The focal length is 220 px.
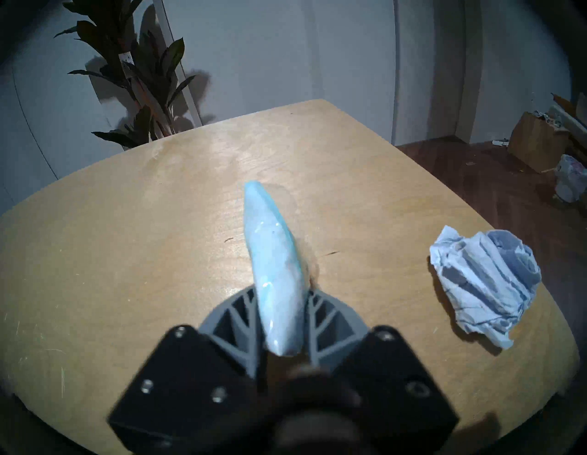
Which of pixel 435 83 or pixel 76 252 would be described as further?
pixel 435 83

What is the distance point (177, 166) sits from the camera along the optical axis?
1.013 feet

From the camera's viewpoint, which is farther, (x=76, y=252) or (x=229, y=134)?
(x=229, y=134)

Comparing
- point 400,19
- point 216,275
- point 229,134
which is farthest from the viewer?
point 400,19

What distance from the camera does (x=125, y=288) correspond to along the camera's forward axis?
0.156 metres

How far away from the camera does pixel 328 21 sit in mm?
1046

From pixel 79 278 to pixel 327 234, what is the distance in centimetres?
22.4

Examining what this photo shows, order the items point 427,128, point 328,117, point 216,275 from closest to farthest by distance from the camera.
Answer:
point 216,275 → point 328,117 → point 427,128

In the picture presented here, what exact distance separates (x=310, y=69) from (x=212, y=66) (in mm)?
619

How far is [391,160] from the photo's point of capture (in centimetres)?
22.1

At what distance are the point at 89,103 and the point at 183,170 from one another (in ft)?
5.419

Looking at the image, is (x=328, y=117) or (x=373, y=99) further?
(x=373, y=99)

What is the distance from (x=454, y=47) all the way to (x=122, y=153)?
7.285 feet

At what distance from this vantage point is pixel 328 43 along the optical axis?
1.123 metres

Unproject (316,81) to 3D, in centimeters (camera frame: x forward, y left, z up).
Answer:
(135.5, -17.7, 92.8)

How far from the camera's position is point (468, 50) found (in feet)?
4.288

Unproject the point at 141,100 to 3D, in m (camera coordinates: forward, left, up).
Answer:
(1.069, 0.795, 0.677)

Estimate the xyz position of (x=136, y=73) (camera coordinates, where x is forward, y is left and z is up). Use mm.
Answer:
(915, 737, 742)

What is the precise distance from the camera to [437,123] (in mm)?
1731

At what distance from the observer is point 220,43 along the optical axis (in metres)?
1.177

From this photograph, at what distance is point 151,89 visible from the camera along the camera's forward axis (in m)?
1.020

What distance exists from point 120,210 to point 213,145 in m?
0.165

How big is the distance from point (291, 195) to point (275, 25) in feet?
4.942
